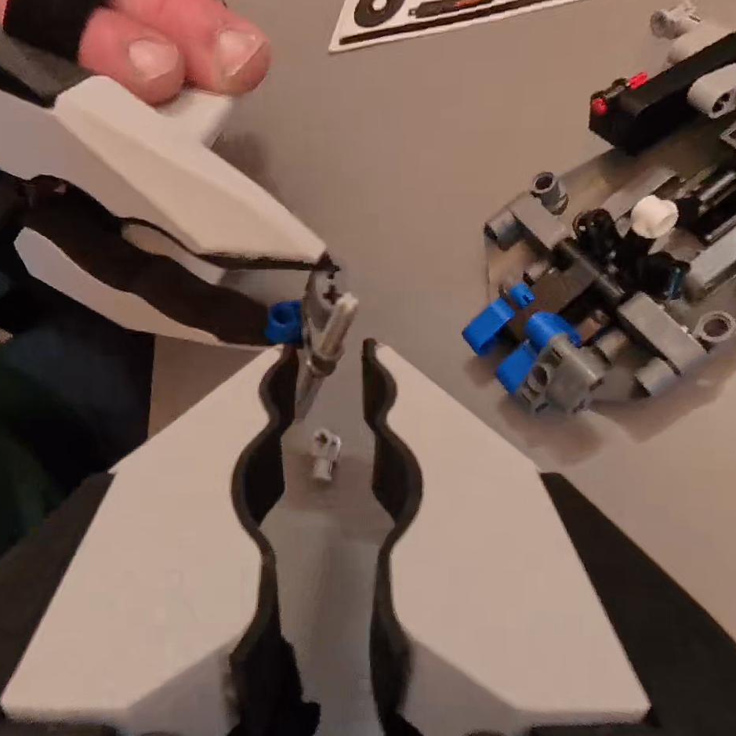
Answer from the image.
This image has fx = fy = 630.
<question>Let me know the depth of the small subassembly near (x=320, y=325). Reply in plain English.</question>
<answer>Measured from the camera, the small subassembly near (x=320, y=325) is 14.4 cm away.</answer>
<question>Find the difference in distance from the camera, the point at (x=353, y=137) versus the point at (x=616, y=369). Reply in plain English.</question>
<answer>The depth gap between the point at (x=616, y=369) and the farther point at (x=353, y=137) is 8.6 cm.</answer>
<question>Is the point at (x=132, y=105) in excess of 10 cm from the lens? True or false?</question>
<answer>True</answer>
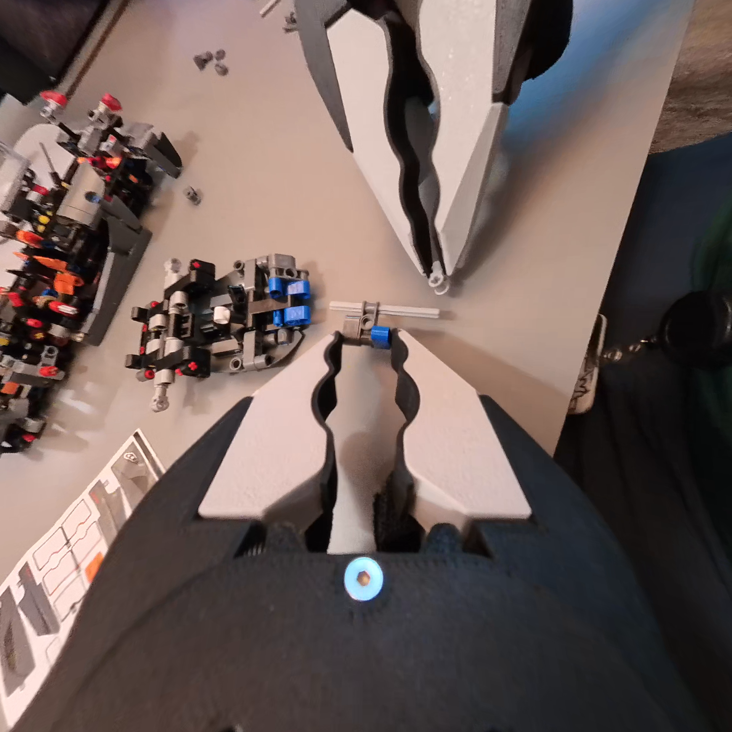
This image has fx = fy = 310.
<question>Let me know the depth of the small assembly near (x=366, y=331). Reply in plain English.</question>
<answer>Measured from the camera, the small assembly near (x=366, y=331) is 15.1 cm away.</answer>
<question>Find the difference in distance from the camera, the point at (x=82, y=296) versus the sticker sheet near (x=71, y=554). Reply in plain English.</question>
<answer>The depth gap between the sticker sheet near (x=71, y=554) and the farther point at (x=82, y=296) is 4.7 cm.</answer>
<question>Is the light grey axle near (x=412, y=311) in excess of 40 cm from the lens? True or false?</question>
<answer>False</answer>
